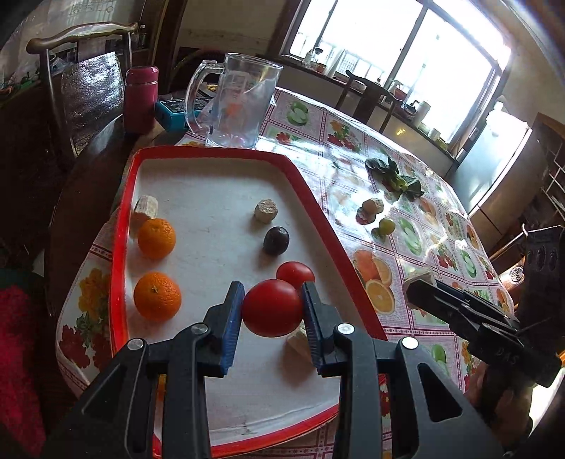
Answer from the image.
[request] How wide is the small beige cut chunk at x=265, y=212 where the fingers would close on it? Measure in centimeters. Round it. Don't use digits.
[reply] two centimetres
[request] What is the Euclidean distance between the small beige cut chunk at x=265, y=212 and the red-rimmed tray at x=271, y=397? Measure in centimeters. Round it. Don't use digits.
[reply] seventeen centimetres
